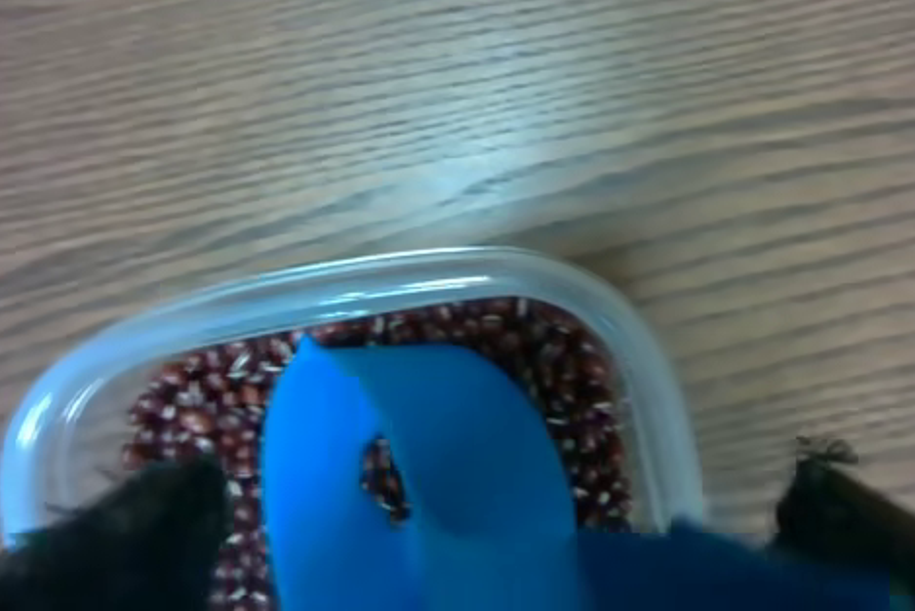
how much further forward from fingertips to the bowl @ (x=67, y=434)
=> Roughly 4.7 centimetres.
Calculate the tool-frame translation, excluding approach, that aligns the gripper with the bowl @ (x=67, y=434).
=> Left by 10.7 centimetres, down by 3.1 centimetres.
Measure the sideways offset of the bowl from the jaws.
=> Left by 10.7 centimetres.
